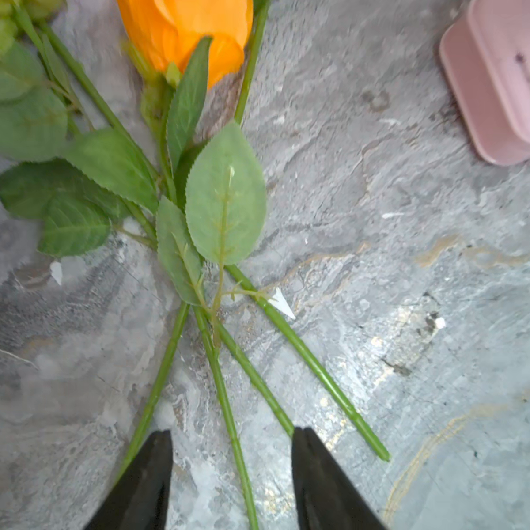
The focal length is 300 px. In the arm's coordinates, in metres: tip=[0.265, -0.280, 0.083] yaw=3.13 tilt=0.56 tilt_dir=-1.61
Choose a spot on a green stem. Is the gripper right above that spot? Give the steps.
Green stem: pixel (199, 310)
Spot straight below the gripper: (229, 378)
Error right in the picture ≈ -0.017 m
Error up in the picture ≈ 0.037 m
Picture right, in the arm's axes = (cos(yaw), sin(yaw)) = (cos(3.13), sin(3.13)) = (-1.000, 0.012)
Picture up, in the arm's axes = (-sin(yaw), cos(yaw)) = (-0.012, -1.000)
Move = error right × picture right + error up × picture up = -0.017 × (-1.000, 0.012) + 0.037 × (-0.012, -1.000) = (0.017, -0.037) m
Target = tip + move = (0.265, -0.280) + (0.017, -0.037) = (0.282, -0.317) m
Length of the move = √(0.017² + (-0.037)²) = 0.041 m
Lined up (within 0.02 m)? 0.041 ≥ 0.02, so no
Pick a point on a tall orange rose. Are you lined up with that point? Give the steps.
Tall orange rose: pixel (166, 26)
Spot straight below the gripper: (229, 378)
Error right in the picture ≈ -0.027 m
Error up in the picture ≈ 0.150 m
Picture right, in the arm's axes = (cos(yaw), sin(yaw)) = (cos(3.13), sin(3.13)) = (-1.000, 0.012)
Picture up, in the arm's axes = (-sin(yaw), cos(yaw)) = (-0.012, -1.000)
Move = error right × picture right + error up × picture up = -0.027 × (-1.000, 0.012) + 0.150 × (-0.012, -1.000) = (0.025, -0.150) m
Target = tip + move = (0.265, -0.280) + (0.025, -0.150) = (0.290, -0.430) m
Length of the move = √(0.025² + (-0.150)²) = 0.152 m
Lined up (within 0.02 m)? 0.152 ≥ 0.02, so no
